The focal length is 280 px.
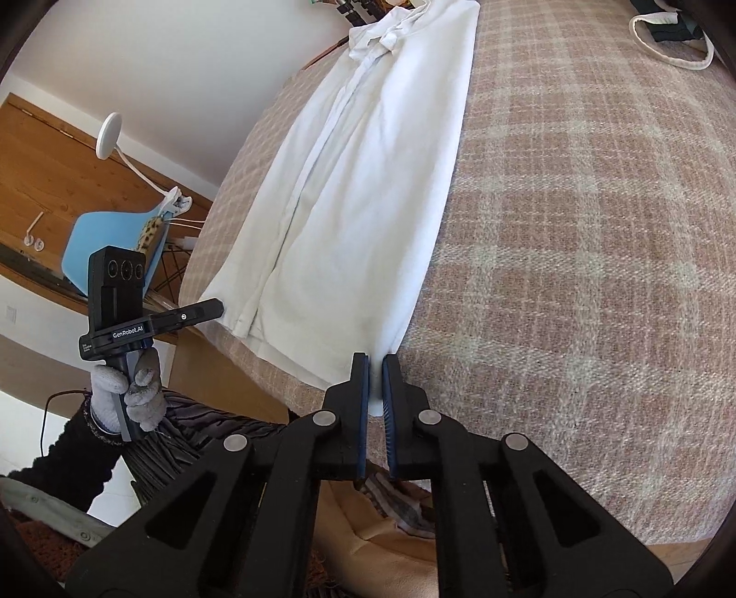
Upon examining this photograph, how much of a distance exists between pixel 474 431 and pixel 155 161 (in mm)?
1845

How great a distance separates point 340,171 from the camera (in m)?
0.18

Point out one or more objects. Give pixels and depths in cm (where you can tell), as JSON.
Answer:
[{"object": "white lamp", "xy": [111, 134]}, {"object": "shirt", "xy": [368, 184], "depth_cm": 16.3}, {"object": "blue chair", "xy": [111, 239]}]

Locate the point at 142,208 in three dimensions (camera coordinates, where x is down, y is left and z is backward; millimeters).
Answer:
(-444, 1223, -1124)

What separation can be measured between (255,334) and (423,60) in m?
0.27

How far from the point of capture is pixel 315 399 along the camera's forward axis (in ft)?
0.48

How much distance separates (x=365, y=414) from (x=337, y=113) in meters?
0.26

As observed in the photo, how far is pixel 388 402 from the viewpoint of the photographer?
85 millimetres

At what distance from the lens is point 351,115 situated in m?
0.22

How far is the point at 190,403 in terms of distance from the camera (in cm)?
40.5

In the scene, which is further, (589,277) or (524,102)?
(524,102)

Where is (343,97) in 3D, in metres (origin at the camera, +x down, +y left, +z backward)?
(-0.198, 0.026, -0.242)

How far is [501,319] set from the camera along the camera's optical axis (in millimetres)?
101

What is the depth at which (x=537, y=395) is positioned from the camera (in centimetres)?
8.3

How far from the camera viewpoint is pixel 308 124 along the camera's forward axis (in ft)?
0.89

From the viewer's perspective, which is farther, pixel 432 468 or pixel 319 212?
pixel 319 212

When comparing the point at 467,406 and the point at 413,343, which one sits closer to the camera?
the point at 467,406

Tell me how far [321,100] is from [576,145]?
28.8 centimetres
